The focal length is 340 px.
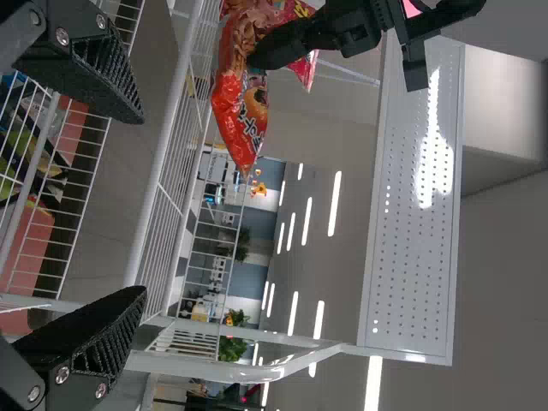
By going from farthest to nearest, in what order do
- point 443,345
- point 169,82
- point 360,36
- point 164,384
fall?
1. point 164,384
2. point 169,82
3. point 443,345
4. point 360,36

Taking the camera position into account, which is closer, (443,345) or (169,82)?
(443,345)

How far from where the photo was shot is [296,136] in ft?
6.850

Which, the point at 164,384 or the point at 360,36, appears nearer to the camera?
the point at 360,36

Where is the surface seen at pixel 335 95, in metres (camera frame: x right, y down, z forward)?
(0.313, -0.591, 1.839)

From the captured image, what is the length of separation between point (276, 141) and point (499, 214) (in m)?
1.571

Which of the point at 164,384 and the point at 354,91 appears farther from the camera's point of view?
the point at 164,384

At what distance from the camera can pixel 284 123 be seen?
1.958 meters

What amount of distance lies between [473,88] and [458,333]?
5.573 ft

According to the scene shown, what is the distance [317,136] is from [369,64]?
0.496 meters

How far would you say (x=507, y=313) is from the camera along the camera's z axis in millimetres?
2060

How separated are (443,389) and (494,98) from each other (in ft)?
6.798

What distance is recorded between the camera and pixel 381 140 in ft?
2.256

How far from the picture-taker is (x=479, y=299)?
229.5 cm

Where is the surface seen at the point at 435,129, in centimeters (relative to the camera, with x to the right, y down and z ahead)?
(33.6, -15.8, 71.6)

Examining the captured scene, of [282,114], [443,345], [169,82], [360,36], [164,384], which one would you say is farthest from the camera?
[164,384]

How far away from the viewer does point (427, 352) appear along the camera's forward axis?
2.040 ft

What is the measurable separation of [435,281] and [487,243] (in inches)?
79.17

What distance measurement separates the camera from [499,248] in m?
2.198

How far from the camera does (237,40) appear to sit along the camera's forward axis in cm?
40.9

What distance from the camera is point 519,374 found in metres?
1.917

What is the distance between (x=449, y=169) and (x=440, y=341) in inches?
13.57

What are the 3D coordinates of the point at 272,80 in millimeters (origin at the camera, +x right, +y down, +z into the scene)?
(-28, -662, 1815)
